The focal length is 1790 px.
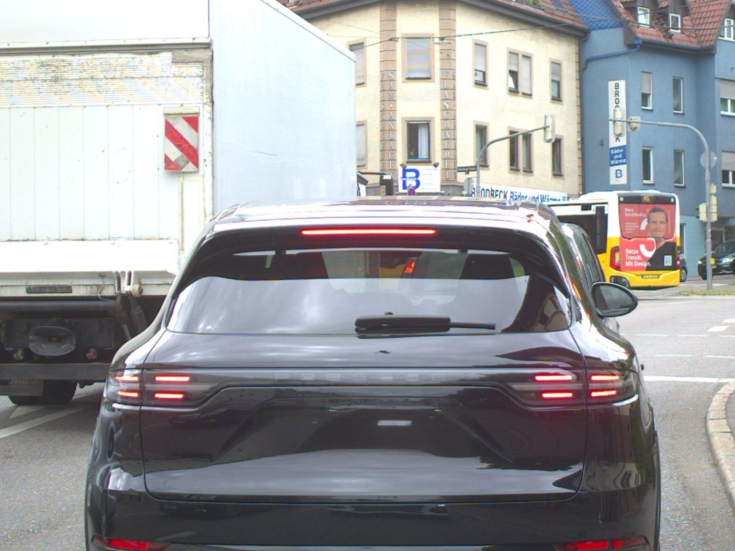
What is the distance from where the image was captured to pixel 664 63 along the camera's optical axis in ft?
258

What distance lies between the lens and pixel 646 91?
7746 centimetres

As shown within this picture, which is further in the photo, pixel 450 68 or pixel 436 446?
pixel 450 68

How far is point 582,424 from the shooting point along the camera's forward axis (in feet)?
18.4

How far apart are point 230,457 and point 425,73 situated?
63957 millimetres

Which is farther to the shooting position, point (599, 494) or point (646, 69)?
point (646, 69)

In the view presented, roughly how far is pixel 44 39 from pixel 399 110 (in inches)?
2202

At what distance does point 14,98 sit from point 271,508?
847 cm

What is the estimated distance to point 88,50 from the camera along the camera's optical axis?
525 inches

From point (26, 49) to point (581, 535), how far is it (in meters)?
8.87

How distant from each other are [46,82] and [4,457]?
2.87 m

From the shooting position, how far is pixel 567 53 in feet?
250

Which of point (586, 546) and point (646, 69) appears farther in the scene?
point (646, 69)

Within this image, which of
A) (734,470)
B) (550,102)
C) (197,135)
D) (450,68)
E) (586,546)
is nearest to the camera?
(586,546)

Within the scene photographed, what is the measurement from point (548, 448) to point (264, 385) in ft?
2.96

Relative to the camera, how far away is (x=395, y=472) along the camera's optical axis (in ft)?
18.3

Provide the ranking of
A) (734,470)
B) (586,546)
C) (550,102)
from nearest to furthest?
(586,546) → (734,470) → (550,102)

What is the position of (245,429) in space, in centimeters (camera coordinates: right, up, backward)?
(-38, -47, -554)

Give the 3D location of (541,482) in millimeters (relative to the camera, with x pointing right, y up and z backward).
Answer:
(534, -633, -5506)

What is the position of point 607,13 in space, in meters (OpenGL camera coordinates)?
(10.55, 11.44, -78.51)

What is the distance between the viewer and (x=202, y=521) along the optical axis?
5687mm

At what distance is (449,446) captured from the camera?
5.59m

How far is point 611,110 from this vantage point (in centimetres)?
7829
